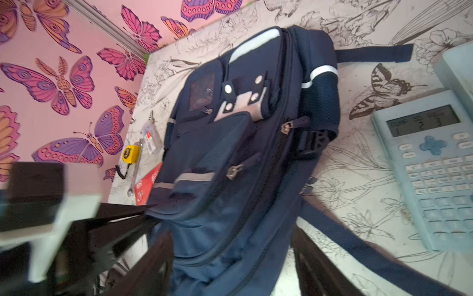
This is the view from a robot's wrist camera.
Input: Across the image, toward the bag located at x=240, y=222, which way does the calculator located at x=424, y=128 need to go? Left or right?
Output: left
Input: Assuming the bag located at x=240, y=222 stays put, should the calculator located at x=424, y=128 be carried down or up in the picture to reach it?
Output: down
